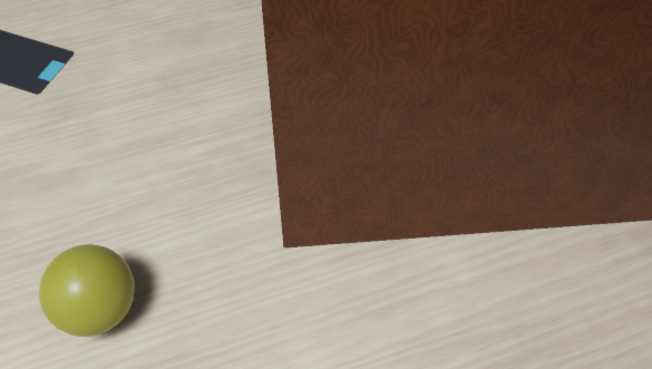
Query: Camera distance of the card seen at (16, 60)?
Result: 59.4 cm
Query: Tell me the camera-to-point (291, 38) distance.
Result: 33.1 cm
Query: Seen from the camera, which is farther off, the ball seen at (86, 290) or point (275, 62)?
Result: the ball seen at (86, 290)
